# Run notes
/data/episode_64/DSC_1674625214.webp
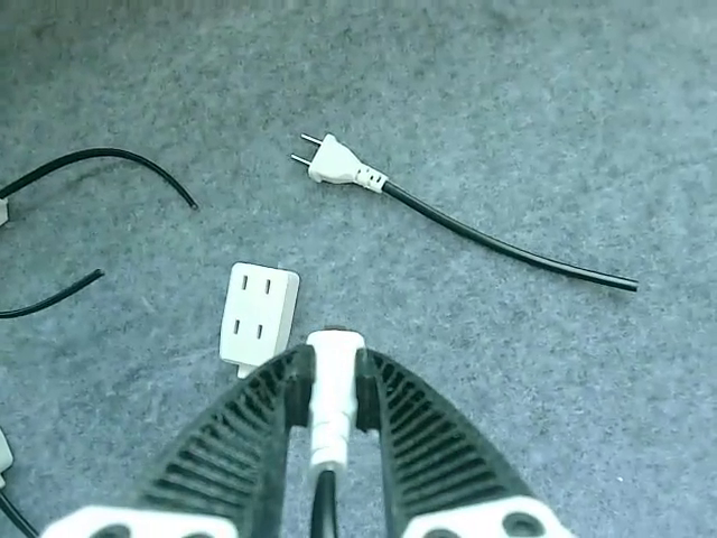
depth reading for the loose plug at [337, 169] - 10.3 inches.
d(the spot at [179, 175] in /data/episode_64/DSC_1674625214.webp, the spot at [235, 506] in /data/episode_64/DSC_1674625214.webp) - 9.4 inches.
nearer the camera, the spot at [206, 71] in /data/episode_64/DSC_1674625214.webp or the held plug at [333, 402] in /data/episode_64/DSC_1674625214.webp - The held plug at [333, 402] in /data/episode_64/DSC_1674625214.webp.
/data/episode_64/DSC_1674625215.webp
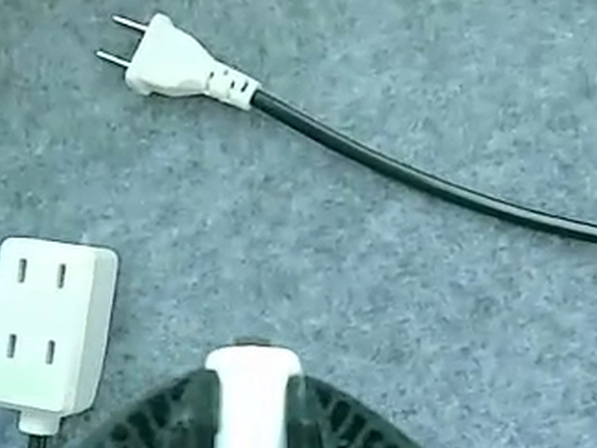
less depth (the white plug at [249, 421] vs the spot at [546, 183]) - The white plug at [249, 421].
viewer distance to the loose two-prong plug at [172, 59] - 10.2 inches.
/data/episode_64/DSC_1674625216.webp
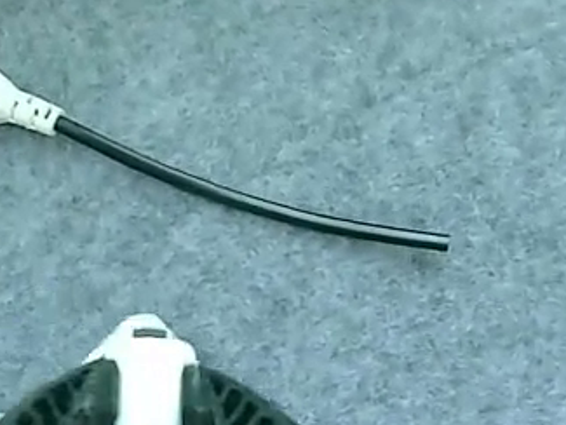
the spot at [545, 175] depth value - 10.1 inches.
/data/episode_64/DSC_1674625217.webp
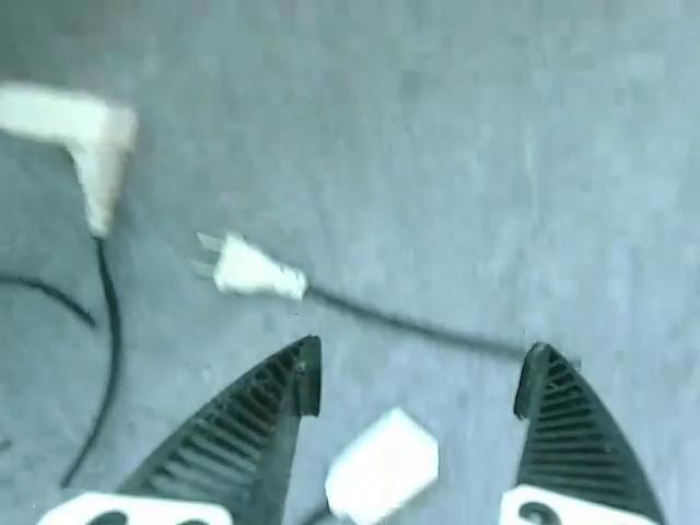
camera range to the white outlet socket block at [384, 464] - 8.9 inches.
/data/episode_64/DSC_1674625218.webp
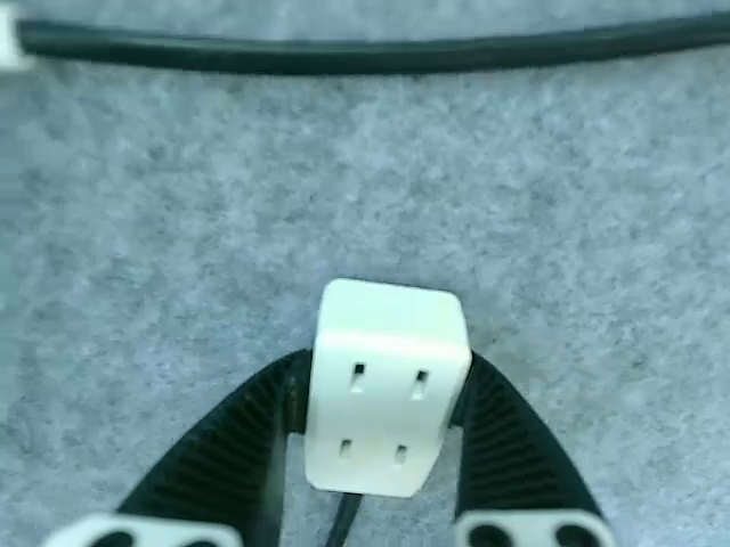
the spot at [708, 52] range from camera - 4.2 inches.
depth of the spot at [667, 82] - 4.3 inches.
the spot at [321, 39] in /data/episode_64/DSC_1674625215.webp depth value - 10.4 inches.
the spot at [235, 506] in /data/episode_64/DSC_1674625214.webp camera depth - 3.2 inches.
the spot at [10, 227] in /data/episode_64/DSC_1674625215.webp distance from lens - 10.5 inches.
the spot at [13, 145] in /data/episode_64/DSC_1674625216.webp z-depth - 10.2 inches.
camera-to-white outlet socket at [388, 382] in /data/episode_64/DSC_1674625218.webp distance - 4.4 inches.
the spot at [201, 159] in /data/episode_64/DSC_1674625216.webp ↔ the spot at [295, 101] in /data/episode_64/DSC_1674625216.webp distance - 1.4 inches.
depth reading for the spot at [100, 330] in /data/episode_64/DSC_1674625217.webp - 9.6 inches.
